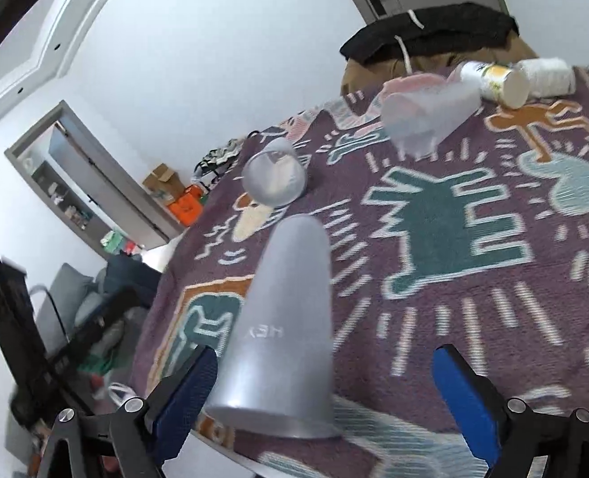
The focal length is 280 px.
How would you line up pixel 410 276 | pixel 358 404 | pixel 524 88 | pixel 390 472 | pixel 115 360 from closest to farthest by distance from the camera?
pixel 390 472
pixel 358 404
pixel 410 276
pixel 524 88
pixel 115 360

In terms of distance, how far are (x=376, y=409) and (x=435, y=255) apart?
130 millimetres

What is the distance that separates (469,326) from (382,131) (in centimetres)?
33.7

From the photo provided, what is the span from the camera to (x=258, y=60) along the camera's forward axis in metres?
1.536

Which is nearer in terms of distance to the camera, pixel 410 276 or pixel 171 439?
pixel 171 439

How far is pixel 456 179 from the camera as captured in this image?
24.8 centimetres

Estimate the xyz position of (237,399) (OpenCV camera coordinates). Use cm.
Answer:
(-3.2, 8.4, 12.7)

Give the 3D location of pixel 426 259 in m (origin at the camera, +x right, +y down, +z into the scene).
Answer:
(0.108, 0.015, 0.208)

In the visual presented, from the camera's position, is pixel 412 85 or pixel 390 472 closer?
pixel 390 472

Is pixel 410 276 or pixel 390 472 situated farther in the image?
pixel 410 276

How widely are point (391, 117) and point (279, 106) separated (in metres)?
1.686

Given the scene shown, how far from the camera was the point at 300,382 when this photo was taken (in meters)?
0.137

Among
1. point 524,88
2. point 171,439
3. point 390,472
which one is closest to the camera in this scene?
point 171,439

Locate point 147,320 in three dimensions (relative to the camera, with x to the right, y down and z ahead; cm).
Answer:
(-22.6, 11.6, 36.2)

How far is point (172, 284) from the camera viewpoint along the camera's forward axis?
1.303 ft

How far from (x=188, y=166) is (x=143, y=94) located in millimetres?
822

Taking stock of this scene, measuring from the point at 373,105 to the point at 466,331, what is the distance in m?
0.452

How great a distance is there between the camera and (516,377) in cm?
11.0

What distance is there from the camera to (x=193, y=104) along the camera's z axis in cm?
187.1

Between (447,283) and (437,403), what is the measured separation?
9.1 centimetres

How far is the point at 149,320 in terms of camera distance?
0.362 m

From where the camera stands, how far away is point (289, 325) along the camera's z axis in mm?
165

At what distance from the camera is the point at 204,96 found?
1.803m
